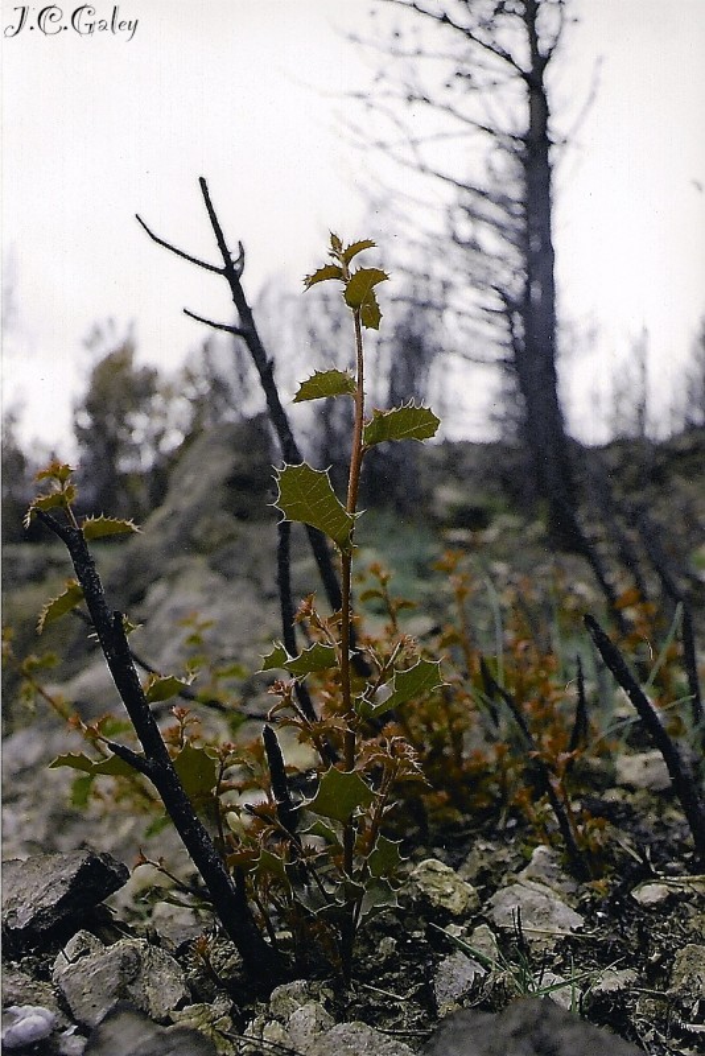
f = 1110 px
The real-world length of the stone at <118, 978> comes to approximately 5.0 cm.
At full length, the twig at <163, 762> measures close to 19.3 cm.
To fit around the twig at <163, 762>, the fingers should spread 1.1 cm.
